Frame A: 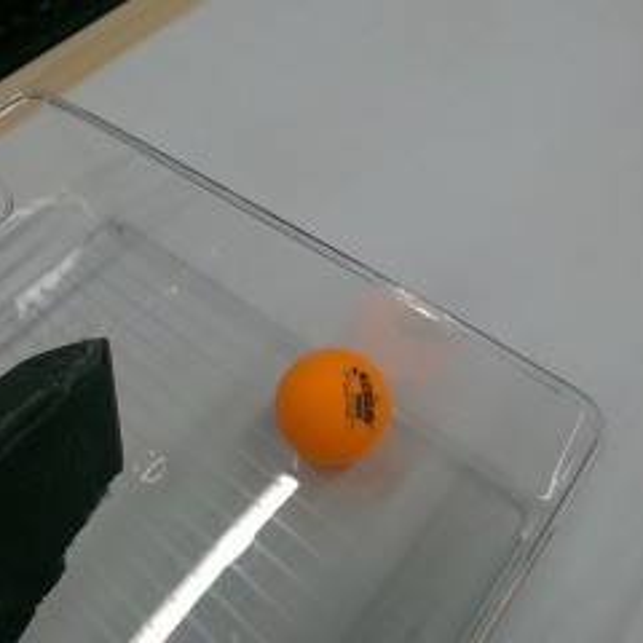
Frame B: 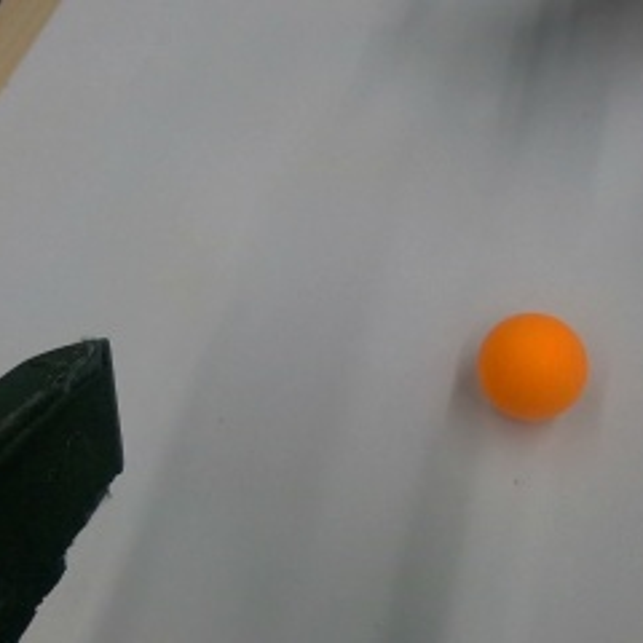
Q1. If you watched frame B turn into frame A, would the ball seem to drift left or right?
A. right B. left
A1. B

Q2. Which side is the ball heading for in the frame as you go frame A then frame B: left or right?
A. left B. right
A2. B

